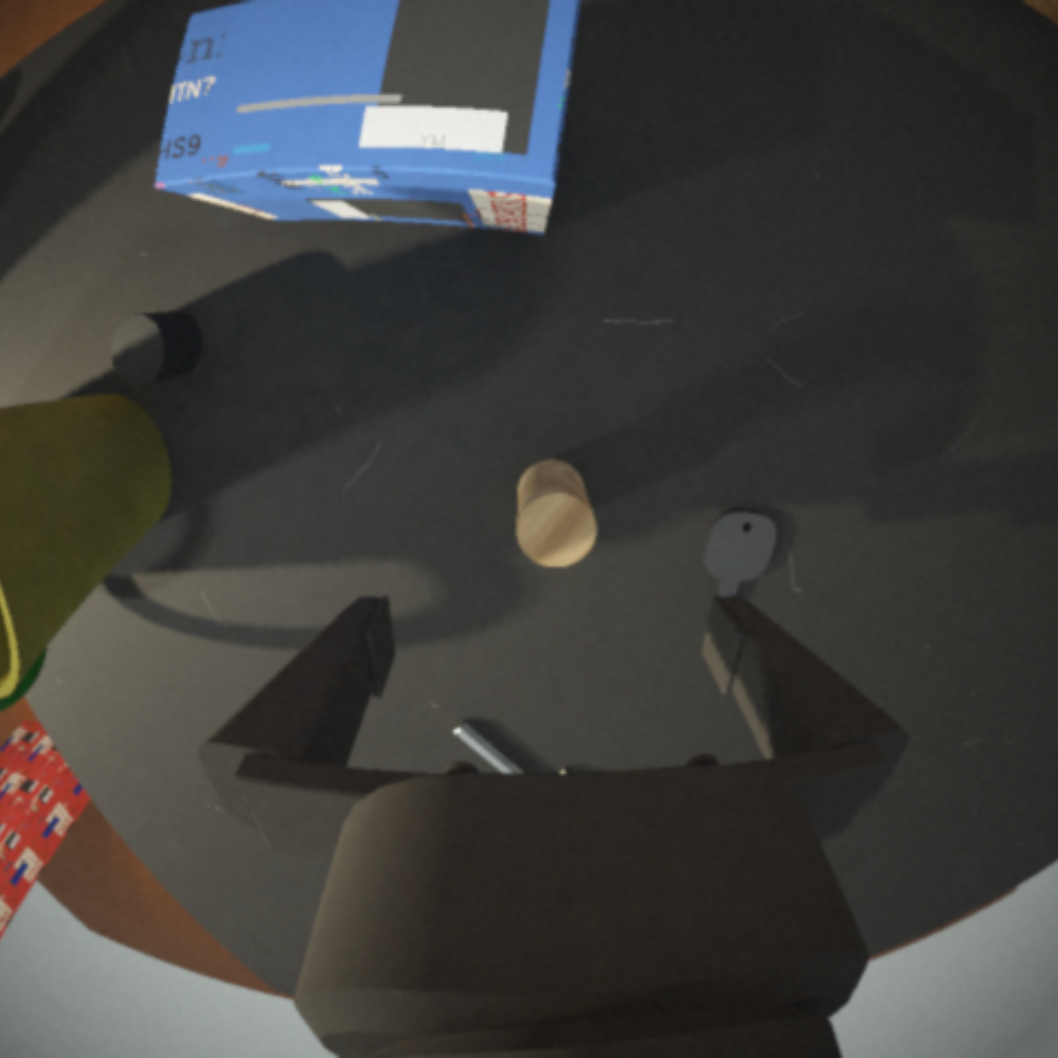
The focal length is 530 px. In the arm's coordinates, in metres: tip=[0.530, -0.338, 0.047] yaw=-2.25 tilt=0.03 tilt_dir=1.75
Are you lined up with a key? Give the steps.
Key: pixel (737, 549)
Going straight down, the gripper lands at: (545, 536)
Gap right in the picture ≈ 0.071 m
Gap up in the picture ≈ -0.003 m
Picture right, in the arm's axes = (cos(yaw), sin(yaw)) = (cos(-2.25), sin(-2.25)) = (-0.628, -0.778)
Picture up, in the arm's axes = (-sin(yaw), cos(yaw)) = (0.778, -0.628)
Move = gap right × picture right + gap up × picture up = 0.071 × (-0.628, -0.778) + (-0.003) × (0.778, -0.628) = (-0.047, -0.053) m
New position = tip + move = (0.530, -0.338) + (-0.047, -0.053) = (0.483, -0.391) m
Length of the move = √((-0.047)² + (-0.053)²) = 0.071 m
Lined up (within 0.02 m)? 0.071 ≥ 0.02, so no
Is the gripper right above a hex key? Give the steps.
Hex key: pixel (488, 748)
Going straight down, the gripper lands at: (545, 536)
Gap right in the picture ≈ -0.021 m
Gap up in the picture ≈ -0.101 m
Picture right, in the arm's axes = (cos(yaw), sin(yaw)) = (cos(-2.25), sin(-2.25)) = (-0.628, -0.778)
Picture up, in the arm's axes = (-sin(yaw), cos(yaw)) = (0.778, -0.628)
Move = gap right × picture right + gap up × picture up = -0.021 × (-0.628, -0.778) + (-0.101) × (0.778, -0.628) = (-0.065, 0.080) m
New position = tip + move = (0.530, -0.338) + (-0.065, 0.080) = (0.465, -0.258) m
Length of the move = √((-0.065)² + 0.080²) = 0.103 m
Lined up (within 0.02 m)? 0.103 ≥ 0.02, so no
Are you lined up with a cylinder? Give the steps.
Cylinder: pixel (554, 514)
Going straight down, the gripper lands at: (545, 536)
Gap right in the picture ≈ 0.000 m
Gap up in the picture ≈ 0.021 m
Picture right, in the arm's axes = (cos(yaw), sin(yaw)) = (cos(-2.25), sin(-2.25)) = (-0.628, -0.778)
Picture up, in the arm's axes = (-sin(yaw), cos(yaw)) = (0.778, -0.628)
Move = gap right × picture right + gap up × picture up = 0.000 × (-0.628, -0.778) + 0.021 × (0.778, -0.628) = (0.016, -0.013) m
New position = tip + move = (0.530, -0.338) + (0.016, -0.013) = (0.546, -0.351) m
Length of the move = √(0.016² + (-0.013)²) = 0.021 m
Lined up (within 0.02 m)? 0.021 ≥ 0.02, so no
